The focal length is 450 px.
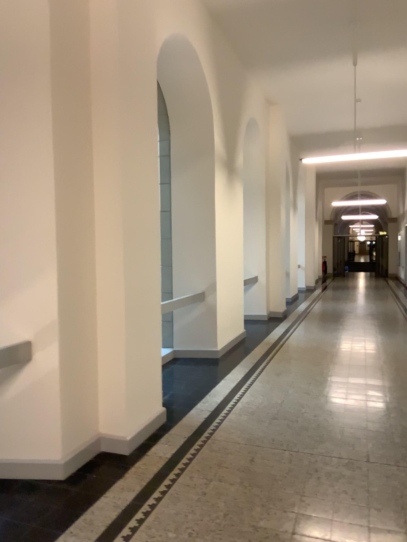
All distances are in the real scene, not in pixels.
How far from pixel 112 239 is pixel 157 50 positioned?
5.93ft

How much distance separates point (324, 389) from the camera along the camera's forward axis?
15.9ft

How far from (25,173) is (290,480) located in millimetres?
2713

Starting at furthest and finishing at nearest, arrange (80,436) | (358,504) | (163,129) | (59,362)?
(163,129) → (80,436) → (59,362) → (358,504)

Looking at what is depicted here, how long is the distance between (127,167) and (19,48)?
3.38ft

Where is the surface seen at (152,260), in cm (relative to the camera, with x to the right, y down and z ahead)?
(-44, -8, 382)

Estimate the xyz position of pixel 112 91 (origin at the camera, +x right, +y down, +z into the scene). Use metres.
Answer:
(-0.68, -1.32, 3.33)

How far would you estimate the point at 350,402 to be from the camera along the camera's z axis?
448 centimetres

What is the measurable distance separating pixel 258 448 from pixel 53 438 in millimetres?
1529

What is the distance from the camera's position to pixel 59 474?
3094 millimetres

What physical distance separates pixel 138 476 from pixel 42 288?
145 centimetres

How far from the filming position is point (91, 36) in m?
3.32

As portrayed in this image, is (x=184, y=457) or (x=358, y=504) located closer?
(x=358, y=504)

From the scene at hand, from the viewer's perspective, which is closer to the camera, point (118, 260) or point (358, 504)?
point (358, 504)

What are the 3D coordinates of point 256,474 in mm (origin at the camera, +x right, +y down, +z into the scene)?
(358, 1409, 3096)

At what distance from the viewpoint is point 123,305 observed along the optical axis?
3.41m

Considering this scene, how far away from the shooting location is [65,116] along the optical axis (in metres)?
3.15

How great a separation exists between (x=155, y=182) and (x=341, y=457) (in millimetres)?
2644

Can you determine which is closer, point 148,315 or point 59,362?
point 59,362

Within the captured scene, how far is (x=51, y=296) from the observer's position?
3.06 m

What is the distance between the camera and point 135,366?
11.6 feet

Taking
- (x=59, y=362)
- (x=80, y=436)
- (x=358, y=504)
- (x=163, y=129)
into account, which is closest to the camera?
(x=358, y=504)

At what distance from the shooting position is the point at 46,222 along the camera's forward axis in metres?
3.05
